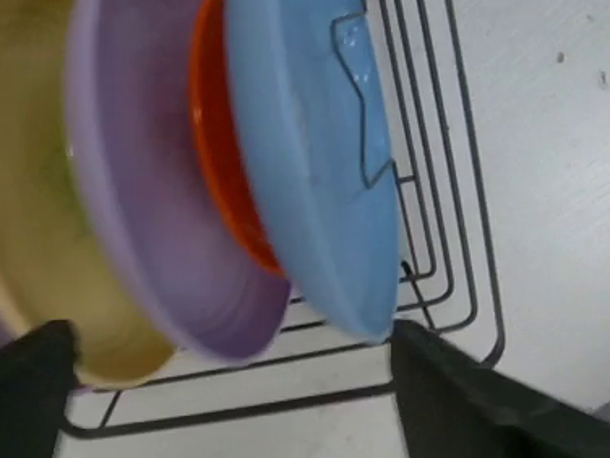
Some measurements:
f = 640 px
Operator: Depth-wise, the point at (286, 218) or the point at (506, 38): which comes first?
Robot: the point at (286, 218)
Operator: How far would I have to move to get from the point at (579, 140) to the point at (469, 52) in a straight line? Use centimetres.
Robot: 8.4 centimetres
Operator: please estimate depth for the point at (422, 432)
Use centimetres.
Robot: 12.0 centimetres
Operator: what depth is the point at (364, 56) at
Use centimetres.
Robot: 32.3 centimetres
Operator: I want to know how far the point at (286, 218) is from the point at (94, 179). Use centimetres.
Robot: 6.4 centimetres
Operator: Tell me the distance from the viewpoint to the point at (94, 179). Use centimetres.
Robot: 20.4 centimetres
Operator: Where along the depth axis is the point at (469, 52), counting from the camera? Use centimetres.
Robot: 37.7 centimetres
